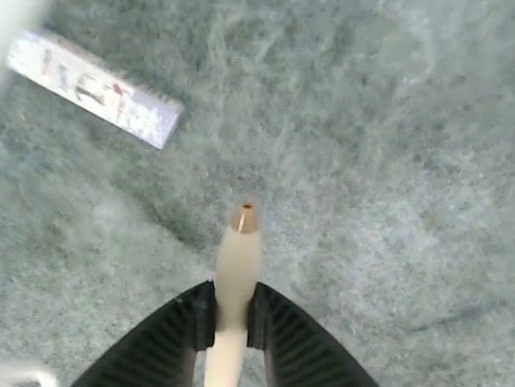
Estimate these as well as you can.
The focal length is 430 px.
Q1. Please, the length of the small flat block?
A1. It's about 2.6 inches long.

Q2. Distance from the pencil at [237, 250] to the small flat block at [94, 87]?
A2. I get 3.5 inches.

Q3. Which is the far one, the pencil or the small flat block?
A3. It would be the small flat block.

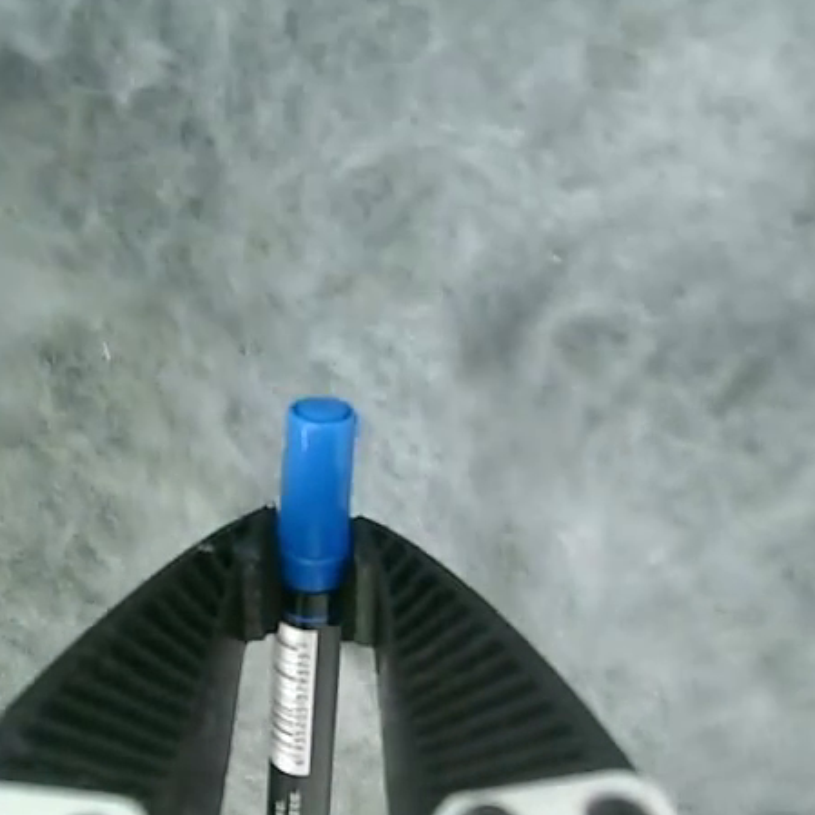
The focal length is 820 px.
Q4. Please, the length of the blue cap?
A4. It's about 1.2 inches long.

